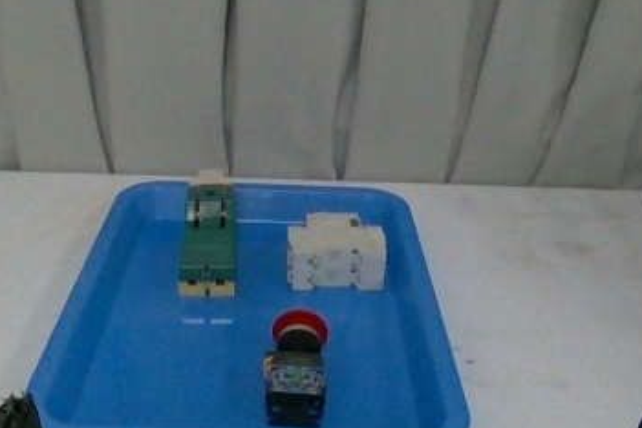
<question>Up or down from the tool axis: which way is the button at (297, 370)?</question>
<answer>down</answer>
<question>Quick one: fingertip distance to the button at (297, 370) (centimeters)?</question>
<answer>35.0</answer>
